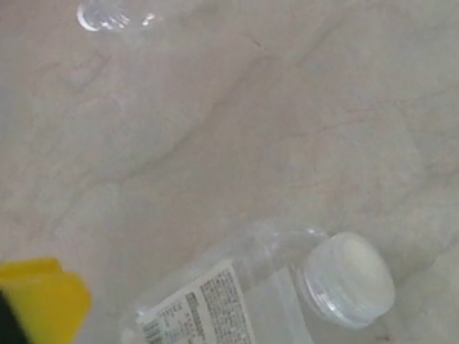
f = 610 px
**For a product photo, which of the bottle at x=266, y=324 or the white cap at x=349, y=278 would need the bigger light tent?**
the bottle

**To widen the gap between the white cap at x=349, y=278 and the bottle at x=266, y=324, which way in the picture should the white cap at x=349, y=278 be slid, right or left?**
right

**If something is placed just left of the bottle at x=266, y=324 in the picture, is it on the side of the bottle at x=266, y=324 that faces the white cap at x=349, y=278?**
no

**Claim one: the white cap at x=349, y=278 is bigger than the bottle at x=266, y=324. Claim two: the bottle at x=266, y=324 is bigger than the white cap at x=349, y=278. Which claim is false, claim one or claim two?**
claim one

